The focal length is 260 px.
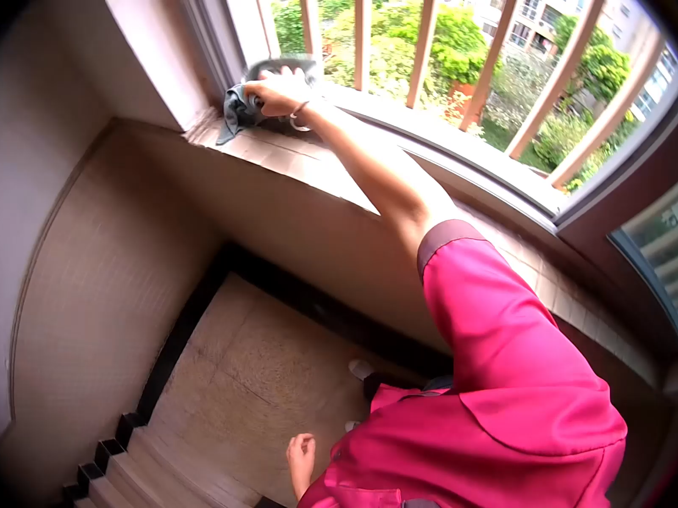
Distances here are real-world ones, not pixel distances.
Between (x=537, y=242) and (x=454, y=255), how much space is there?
0.918 ft

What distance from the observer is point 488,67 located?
0.29m

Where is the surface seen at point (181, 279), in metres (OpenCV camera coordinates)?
(-0.823, 0.131, 1.174)

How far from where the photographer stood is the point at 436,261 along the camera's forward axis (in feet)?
0.63

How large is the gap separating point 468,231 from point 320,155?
0.29 m

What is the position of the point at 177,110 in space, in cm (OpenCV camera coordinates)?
(-30.2, -27.2, 36.3)

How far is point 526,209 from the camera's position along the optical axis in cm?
32.7

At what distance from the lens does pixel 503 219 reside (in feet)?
1.14

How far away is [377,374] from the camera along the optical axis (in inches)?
45.28

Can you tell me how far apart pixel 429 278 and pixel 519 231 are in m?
0.27

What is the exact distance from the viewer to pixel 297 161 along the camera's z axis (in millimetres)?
402

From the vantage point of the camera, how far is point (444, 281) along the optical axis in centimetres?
18.1

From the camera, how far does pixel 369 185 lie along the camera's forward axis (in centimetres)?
26.8

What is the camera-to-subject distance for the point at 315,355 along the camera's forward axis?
1.21m

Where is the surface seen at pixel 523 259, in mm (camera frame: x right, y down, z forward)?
(299, 9, 345)
